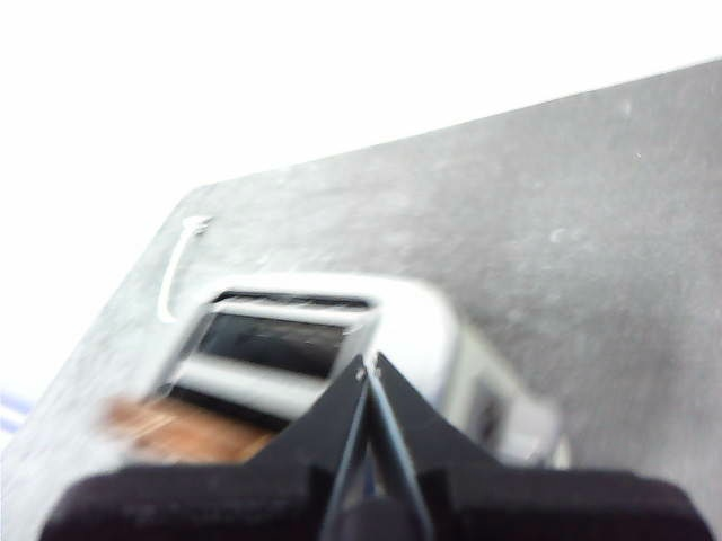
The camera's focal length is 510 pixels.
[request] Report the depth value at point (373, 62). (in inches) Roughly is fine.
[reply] The estimated depth of point (373, 62) from the camera is 24 inches.
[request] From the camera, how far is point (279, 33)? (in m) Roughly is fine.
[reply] Looking through the camera, point (279, 33) is about 0.62 metres away.
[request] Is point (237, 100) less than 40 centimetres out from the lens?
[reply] No.
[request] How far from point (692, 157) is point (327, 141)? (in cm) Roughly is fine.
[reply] The distance of point (327, 141) from point (692, 157) is about 49 centimetres.
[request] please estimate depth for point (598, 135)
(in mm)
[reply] From the lens, point (598, 135) is about 492 millimetres away.
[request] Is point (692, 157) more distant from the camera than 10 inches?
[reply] Yes.
